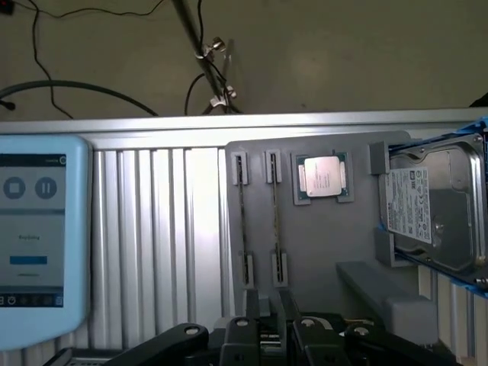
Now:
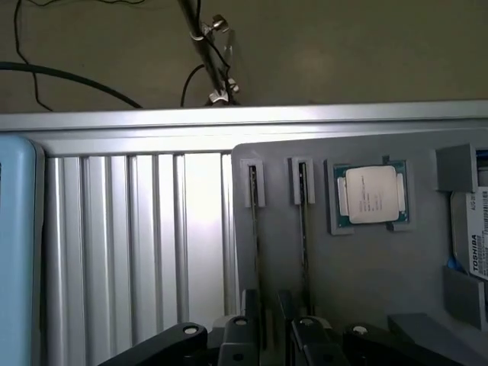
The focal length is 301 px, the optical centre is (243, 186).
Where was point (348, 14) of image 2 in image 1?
[338, 24]
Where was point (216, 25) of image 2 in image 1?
[215, 46]
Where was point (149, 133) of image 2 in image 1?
[166, 134]
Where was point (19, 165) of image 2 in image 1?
[78, 156]
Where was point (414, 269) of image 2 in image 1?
[354, 230]
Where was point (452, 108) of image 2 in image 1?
[383, 115]
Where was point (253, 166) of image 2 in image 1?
[239, 156]
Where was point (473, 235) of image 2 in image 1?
[389, 203]
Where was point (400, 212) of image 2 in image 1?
[342, 188]
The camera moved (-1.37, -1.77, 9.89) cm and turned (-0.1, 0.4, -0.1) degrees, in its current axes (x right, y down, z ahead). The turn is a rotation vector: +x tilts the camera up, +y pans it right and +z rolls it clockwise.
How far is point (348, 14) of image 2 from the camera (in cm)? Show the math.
In image 1: (338, 24)
Lens distortion: small
With the camera's turn undone = (338, 24) rotated by (0.1, -0.4, 0.1) degrees = (336, 24)
Disparity in x = 336 - 348 = -12 px
Pixels from centre = 336 - 243 = 93 px
Depth = (focal length * move right - pixels from centre * move ahead) / disparity = (301 * (-1.37) - 93 * 9.89) / (-12) = (-412.37 - 919.77) / (-12) = -1332.14 / (-12) = 111.0 cm
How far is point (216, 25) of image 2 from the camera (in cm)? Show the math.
In image 1: (215, 46)
Lens distortion: small
With the camera's turn undone = (215, 46) rotated by (0.1, -0.4, 0.1) degrees = (213, 45)
Disparity in y = 45 - 25 = 20 px
Pixels from centre = 45 - 186 = -141 px
Depth = (focal length * move down - pixels from centre * move ahead) / disparity = (301 * (-1.77) - (-141) * 9.89) / 20 = (-532.77 - (-1394.49)) / 20 = 861.72 / 20 = 43.1 cm
